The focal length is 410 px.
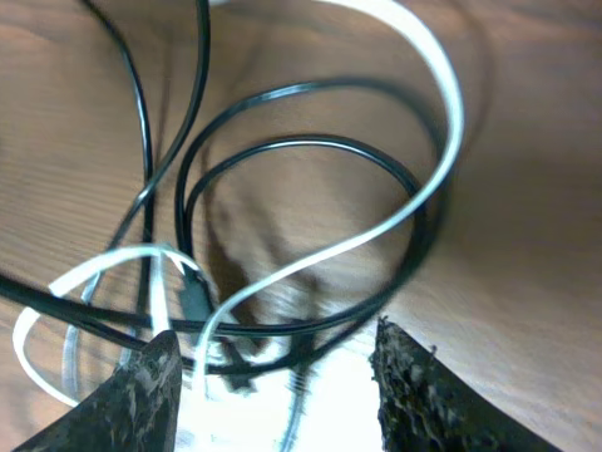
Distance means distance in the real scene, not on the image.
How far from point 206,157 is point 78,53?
11.9 centimetres

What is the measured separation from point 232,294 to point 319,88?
4.09 inches

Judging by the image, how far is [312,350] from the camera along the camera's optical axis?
0.178 m

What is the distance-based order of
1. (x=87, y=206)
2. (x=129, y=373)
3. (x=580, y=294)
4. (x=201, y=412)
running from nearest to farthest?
(x=129, y=373)
(x=580, y=294)
(x=201, y=412)
(x=87, y=206)

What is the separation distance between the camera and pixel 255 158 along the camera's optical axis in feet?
0.638

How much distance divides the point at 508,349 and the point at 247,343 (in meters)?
0.106

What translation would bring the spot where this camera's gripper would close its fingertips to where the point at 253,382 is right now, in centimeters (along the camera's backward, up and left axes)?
(-9.1, -3.7, 1.4)

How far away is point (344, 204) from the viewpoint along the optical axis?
0.179 m

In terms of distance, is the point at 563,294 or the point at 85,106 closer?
the point at 563,294

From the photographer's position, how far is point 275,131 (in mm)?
192

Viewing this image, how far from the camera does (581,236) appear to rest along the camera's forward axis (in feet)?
0.499

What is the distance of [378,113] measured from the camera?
17.8cm

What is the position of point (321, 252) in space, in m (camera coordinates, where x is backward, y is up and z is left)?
(-0.181, -0.012, -0.009)

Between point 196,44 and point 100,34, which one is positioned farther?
point 100,34

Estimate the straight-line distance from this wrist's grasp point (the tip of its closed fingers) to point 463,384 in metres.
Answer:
0.044

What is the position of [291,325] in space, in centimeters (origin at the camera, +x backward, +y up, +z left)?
(-18.1, -4.4, 0.5)

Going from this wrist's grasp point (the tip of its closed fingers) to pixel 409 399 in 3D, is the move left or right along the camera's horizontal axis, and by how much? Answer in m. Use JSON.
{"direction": "right", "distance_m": 0.029}

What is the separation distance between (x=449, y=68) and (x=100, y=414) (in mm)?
171

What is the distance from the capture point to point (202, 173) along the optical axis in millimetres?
203

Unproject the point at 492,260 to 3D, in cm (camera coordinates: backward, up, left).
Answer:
(-16.0, -1.3, -7.2)

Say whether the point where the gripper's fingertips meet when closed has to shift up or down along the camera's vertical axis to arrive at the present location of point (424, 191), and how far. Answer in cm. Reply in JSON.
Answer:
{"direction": "up", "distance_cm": 4.8}

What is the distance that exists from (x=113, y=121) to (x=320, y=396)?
0.183m

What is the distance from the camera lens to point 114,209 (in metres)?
0.219

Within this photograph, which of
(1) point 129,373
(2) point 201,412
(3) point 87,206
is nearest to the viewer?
(1) point 129,373

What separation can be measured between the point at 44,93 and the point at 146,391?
24.4cm

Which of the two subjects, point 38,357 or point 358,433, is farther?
point 38,357

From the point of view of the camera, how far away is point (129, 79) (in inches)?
8.78
